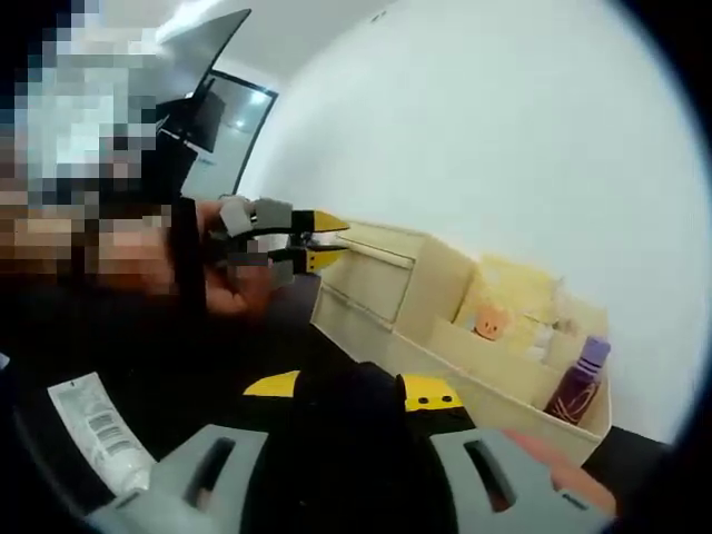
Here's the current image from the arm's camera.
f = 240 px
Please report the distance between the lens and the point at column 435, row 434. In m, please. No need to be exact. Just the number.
0.06
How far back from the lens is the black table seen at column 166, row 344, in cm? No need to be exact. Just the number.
14
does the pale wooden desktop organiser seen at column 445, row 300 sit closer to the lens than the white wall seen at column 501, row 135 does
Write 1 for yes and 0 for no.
1
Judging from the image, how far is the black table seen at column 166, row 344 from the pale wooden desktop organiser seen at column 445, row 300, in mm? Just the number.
279
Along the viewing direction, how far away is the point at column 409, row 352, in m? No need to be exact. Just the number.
0.19
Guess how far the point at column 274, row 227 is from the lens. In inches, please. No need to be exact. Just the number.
7
